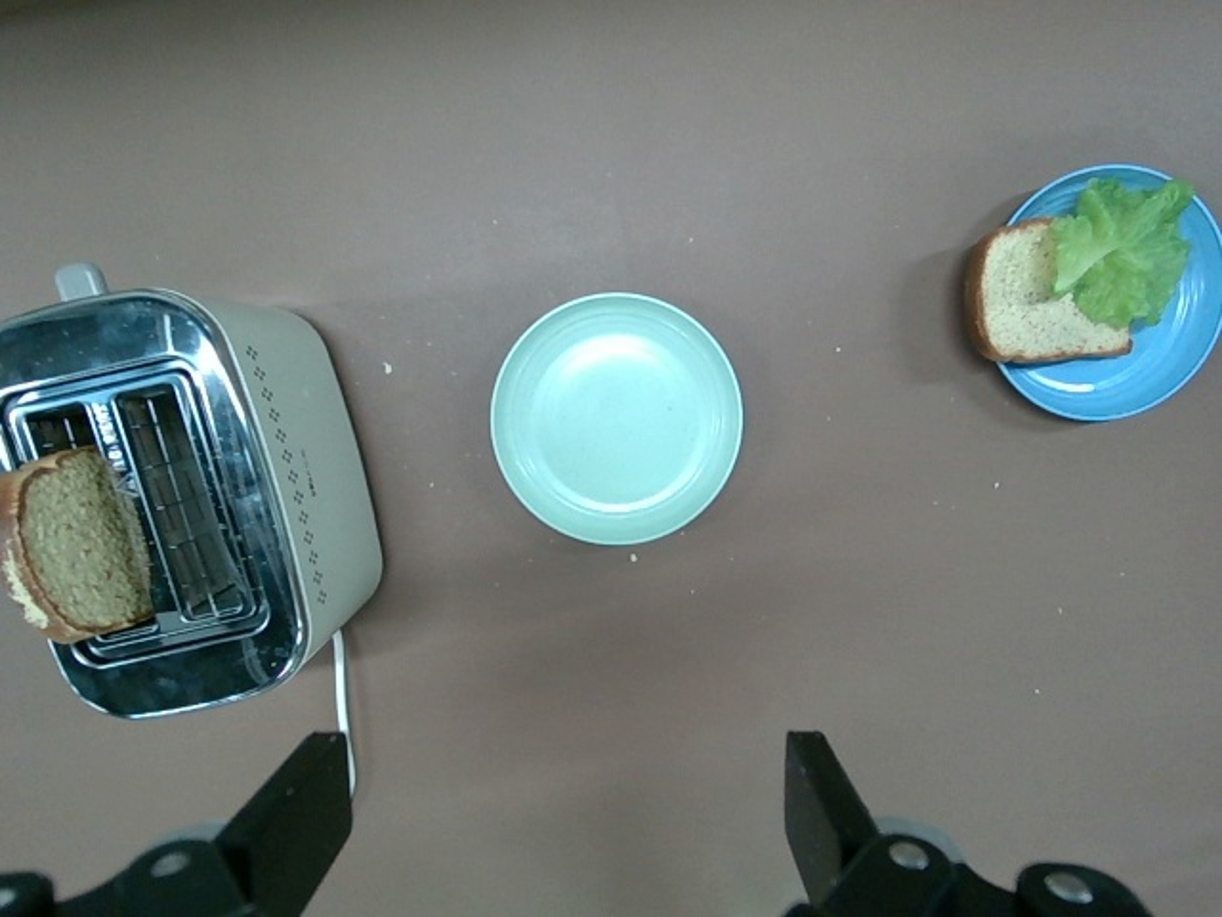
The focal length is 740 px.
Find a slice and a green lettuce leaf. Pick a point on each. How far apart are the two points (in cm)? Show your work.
Slice: pixel (1020, 323), depth: about 56.6 cm
Green lettuce leaf: pixel (1121, 249), depth: about 55.9 cm
Difference across the image: about 9.3 cm
Depth difference = 56.6 - 55.9 = 0.7 cm
Straight-line distance = sqrt(difference across the image^2 + depth difference^2) = sqrt(9.3^2 + 0.7^2) = 9.3 cm
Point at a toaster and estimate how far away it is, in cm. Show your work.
Position in the image: (210, 402)
Opposite edges: (134, 291), (245, 697)
Size in the image = sqrt((245 - 134)^2 + (697 - 291)^2) = 421 px
Real size: about 24.3 cm
Depth = focal length * real size / size in the image = 740 * 24.3 / 421 = 42.7 cm
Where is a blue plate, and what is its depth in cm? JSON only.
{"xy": [1104, 386], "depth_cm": 60.5}
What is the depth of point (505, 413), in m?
0.59
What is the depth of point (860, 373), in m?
0.61
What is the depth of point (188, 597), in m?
0.44
